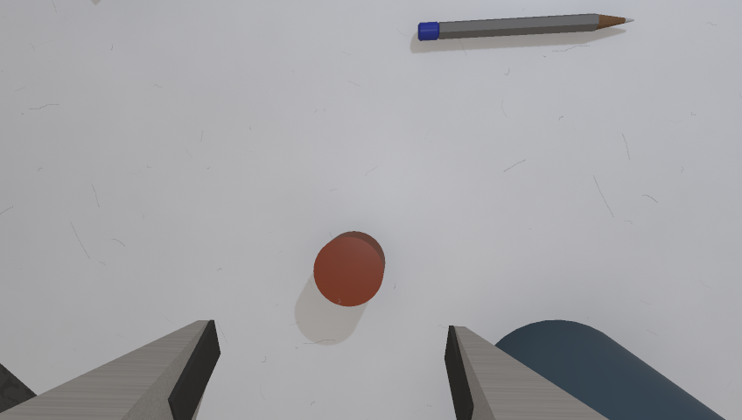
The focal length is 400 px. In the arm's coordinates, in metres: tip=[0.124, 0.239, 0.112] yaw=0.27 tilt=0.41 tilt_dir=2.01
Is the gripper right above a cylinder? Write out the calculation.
Cylinder: at (350, 269)
Going straight down, the gripper lands at: (354, 289)
Error right in the image ~ -0.001 m
Error up in the image ~ 0.010 m
Image right, in the arm's axes = (cos(yaw), sin(yaw)) = (cos(0.27), sin(0.27)) = (0.964, 0.267)
Image up, in the arm's axes = (-sin(yaw), cos(yaw)) = (-0.267, 0.964)
Move = error right * image right + error up * image up = -0.001 * (0.964, 0.267) + 0.010 * (-0.267, 0.964) = (-0.004, 0.009) m
Target = tip + move = (0.124, 0.239) + (-0.004, 0.009) = (0.120, 0.248) m
Length of the move = sqrt((-0.004)**2 + 0.009**2) = 0.010 m
Lined up (within 0.02 m)? 0.010 < 0.02, so yes
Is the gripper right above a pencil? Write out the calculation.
Pencil: at (516, 26)
Going straight down, the gripper lands at: (354, 289)
Error right in the image ~ 0.071 m
Error up in the image ~ 0.121 m
Image right, in the arm's axes = (cos(yaw), sin(yaw)) = (cos(0.27), sin(0.27)) = (0.964, 0.267)
Image up, in the arm's axes = (-sin(yaw), cos(yaw)) = (-0.267, 0.964)
Move = error right * image right + error up * image up = 0.071 * (0.964, 0.267) + 0.121 * (-0.267, 0.964) = (0.036, 0.136) m
Target = tip + move = (0.124, 0.239) + (0.036, 0.136) = (0.160, 0.375) m
Length of the move = sqrt(0.036**2 + 0.136**2) = 0.141 m
Lined up (within 0.02 m)? 0.141 >= 0.02, so no
